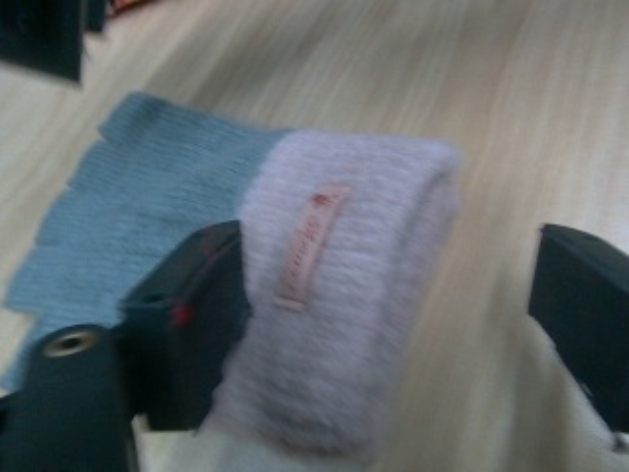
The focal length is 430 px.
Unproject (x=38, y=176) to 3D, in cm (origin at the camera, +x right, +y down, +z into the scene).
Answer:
(-13.5, -3.0, 22.1)

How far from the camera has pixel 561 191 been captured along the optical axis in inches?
4.75

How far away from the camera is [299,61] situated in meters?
0.192

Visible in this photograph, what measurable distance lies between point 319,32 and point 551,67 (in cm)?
10.4

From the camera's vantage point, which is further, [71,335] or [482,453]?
[482,453]

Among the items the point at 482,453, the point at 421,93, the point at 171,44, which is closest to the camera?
the point at 482,453

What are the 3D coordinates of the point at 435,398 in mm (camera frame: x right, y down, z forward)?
(31, 42, 107)

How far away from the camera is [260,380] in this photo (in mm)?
101

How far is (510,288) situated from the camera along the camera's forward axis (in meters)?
0.113

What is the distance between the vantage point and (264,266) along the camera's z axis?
100 mm

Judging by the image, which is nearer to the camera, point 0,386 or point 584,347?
point 584,347

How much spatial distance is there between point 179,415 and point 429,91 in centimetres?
13.7

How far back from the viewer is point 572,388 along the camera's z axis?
0.318 ft

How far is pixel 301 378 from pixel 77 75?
10.6cm

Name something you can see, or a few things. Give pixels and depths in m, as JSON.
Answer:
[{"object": "small pink label", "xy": [313, 244], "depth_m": 0.112}]

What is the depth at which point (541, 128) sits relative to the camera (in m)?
0.133

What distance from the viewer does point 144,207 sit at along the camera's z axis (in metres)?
0.168

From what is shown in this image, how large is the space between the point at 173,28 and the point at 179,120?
0.305 feet
